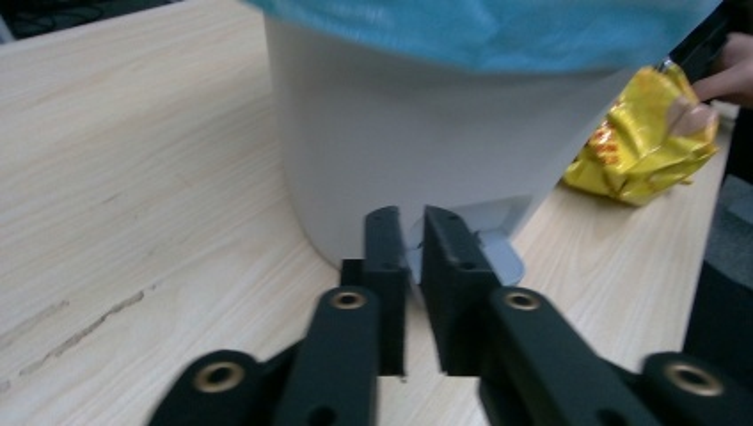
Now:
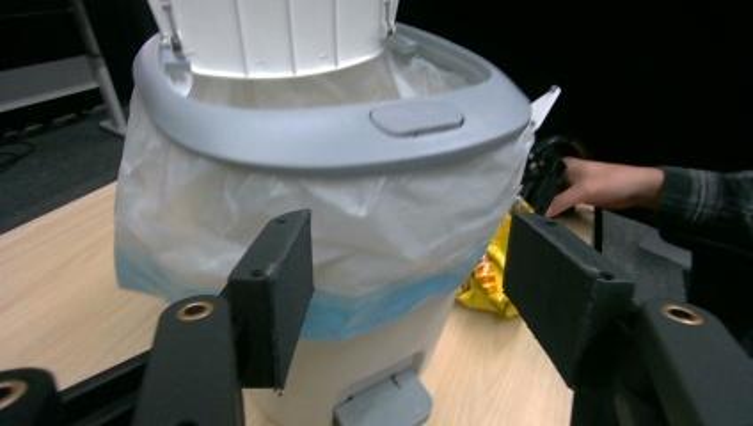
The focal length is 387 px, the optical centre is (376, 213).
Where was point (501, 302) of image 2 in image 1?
[621, 176]
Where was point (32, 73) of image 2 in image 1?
out of view
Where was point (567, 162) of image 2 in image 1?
[732, 37]
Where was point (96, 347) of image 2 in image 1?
[137, 150]
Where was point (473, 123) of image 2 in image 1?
out of view
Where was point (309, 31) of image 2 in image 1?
out of view
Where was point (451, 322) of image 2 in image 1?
[544, 198]
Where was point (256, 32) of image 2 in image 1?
out of view
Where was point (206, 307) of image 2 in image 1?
on the gripper
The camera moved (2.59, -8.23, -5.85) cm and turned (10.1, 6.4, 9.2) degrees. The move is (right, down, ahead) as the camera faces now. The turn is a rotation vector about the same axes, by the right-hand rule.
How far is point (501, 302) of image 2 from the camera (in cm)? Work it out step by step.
Match in image 1: (621, 176)
Lens distortion: small
With the camera's turn undone = (621, 176) rotated by (-10.1, -6.4, -9.2) degrees = (559, 212)
Disparity in y = 212 - 302 = -90 px
Pixels from centre = 212 - 213 = -1 px
Depth = (focal length * move down - pixels from centre * move ahead) / disparity = (387 * (-8.23) - (-1) * (-5.85)) / (-90) = (-3185.01 - 5.85) / (-90) = -3190.86 / (-90) = 35.5 cm
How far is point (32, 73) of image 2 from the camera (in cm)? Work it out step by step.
Match in image 1: out of view, so can't triangulate
Depth: about 172.2 cm
